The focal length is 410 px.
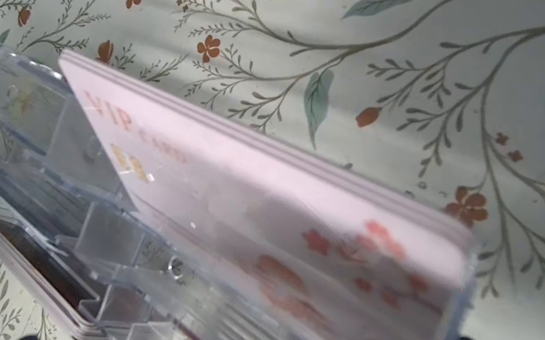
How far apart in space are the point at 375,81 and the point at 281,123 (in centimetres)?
4.5

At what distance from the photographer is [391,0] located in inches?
6.74

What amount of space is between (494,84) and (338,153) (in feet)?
0.20

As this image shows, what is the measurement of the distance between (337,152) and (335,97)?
0.02m

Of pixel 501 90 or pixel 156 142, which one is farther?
pixel 501 90

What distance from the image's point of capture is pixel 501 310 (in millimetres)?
142

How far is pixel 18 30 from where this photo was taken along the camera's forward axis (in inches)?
11.46

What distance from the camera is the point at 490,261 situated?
14.5 centimetres

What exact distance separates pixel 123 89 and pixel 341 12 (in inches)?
5.18

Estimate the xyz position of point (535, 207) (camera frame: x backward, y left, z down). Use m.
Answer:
(-0.142, -0.086, 0.011)

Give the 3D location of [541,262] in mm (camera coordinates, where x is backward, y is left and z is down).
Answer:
(-140, -85, 27)

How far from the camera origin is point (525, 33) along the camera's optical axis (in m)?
0.15

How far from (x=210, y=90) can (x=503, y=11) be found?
0.13m

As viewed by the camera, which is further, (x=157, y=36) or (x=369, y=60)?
(x=157, y=36)

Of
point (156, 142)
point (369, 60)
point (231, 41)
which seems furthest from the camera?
point (231, 41)

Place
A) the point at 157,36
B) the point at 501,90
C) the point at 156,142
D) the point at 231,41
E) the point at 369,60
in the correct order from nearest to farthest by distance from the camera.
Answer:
the point at 156,142, the point at 501,90, the point at 369,60, the point at 231,41, the point at 157,36

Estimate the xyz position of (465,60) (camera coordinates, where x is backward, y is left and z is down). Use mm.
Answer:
(-156, -73, -40)

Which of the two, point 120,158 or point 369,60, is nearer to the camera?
point 120,158

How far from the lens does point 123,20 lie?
24.2 cm

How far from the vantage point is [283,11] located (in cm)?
19.3

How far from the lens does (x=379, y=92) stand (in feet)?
0.55

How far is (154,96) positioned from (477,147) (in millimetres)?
123

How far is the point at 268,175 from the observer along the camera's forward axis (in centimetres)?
6.3
